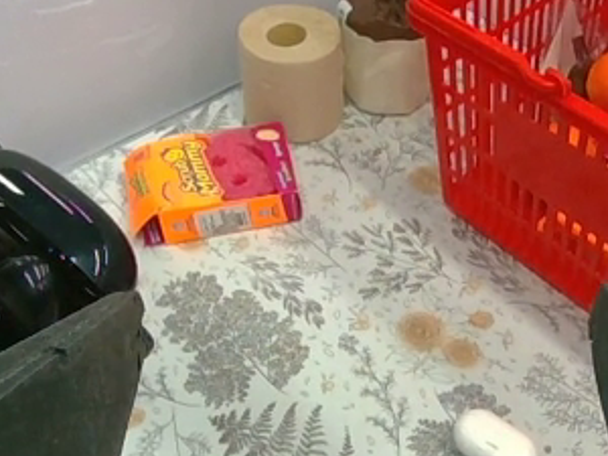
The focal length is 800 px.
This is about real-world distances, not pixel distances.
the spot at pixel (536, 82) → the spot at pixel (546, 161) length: 8.7cm.
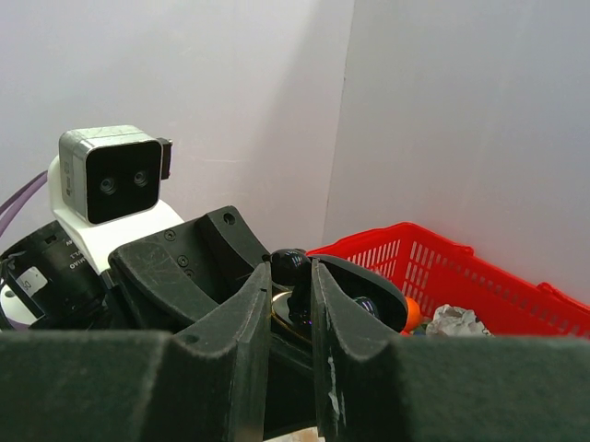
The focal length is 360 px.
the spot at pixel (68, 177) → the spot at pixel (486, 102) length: 69.5cm.
